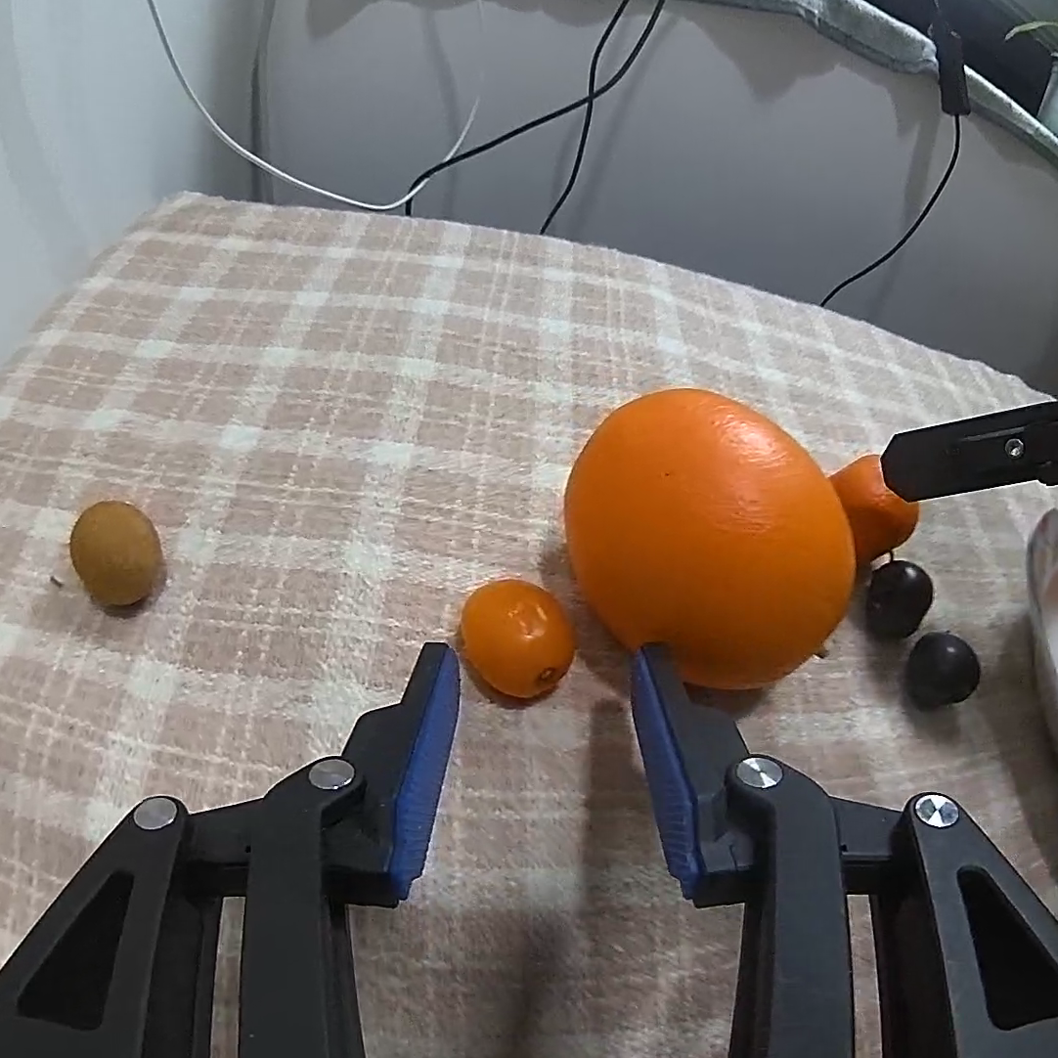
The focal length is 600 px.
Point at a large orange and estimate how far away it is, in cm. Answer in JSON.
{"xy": [706, 532], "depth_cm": 11.6}
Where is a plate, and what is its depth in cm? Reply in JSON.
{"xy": [1054, 558], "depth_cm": 18.7}
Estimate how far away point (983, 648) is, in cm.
17.8
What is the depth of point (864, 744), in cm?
14.5
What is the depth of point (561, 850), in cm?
11.4
